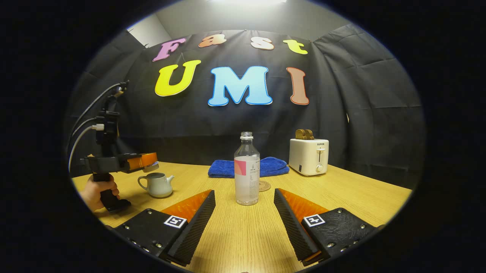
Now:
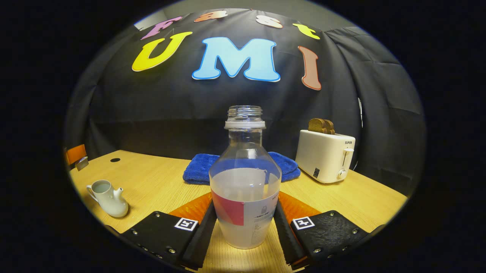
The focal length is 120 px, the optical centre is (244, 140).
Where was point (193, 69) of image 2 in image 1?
[208, 98]
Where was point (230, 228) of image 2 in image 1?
[237, 178]
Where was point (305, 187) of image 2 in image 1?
[294, 180]
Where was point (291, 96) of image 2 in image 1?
[283, 113]
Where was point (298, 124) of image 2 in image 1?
[290, 135]
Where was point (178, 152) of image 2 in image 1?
[200, 160]
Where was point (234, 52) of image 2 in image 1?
[236, 82]
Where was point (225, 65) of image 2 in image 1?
[231, 93]
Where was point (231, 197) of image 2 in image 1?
[237, 161]
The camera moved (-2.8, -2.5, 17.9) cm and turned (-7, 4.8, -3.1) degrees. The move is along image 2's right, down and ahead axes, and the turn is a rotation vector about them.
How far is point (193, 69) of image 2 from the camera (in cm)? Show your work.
In image 1: (208, 98)
Lens distortion: too large to triangulate
Depth ≈ 37.8 cm
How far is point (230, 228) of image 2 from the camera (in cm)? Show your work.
In image 1: (237, 178)
Lens distortion: too large to triangulate
Depth ≈ 7.7 cm
